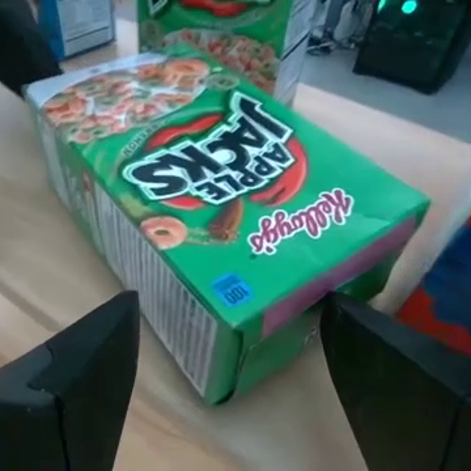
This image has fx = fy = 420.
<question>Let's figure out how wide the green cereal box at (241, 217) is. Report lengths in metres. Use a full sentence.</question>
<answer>In reality, the green cereal box at (241, 217) is 0.079m wide.</answer>
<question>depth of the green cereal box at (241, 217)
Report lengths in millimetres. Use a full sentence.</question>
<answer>The camera sees the green cereal box at (241, 217) at a depth of 108mm.</answer>
